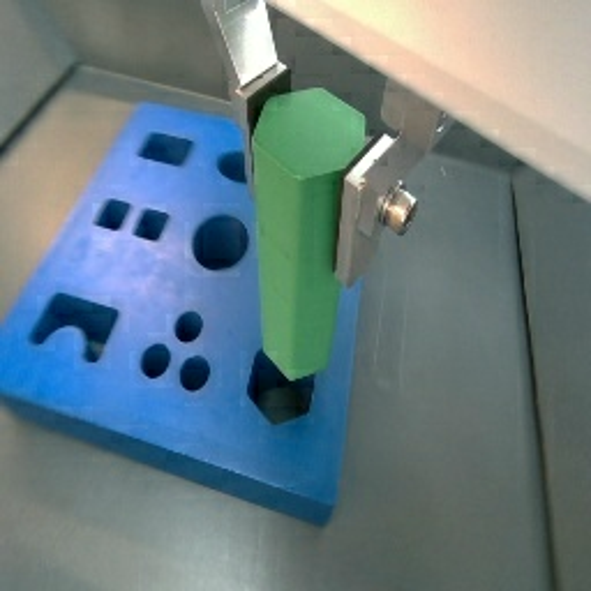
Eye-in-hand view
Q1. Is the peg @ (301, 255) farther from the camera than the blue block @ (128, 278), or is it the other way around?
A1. Between the peg @ (301, 255) and the blue block @ (128, 278), the greater distance from the camera belongs to the blue block.

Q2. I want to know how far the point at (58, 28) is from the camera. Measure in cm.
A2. The point at (58, 28) is at a depth of 43.3 cm.

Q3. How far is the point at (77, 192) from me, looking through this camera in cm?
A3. The point at (77, 192) lies at roughly 35.5 cm from the camera.

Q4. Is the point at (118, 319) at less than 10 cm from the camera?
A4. no

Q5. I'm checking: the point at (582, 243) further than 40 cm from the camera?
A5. no

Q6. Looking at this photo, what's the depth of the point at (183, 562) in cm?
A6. The camera sees the point at (183, 562) at a depth of 22.1 cm.

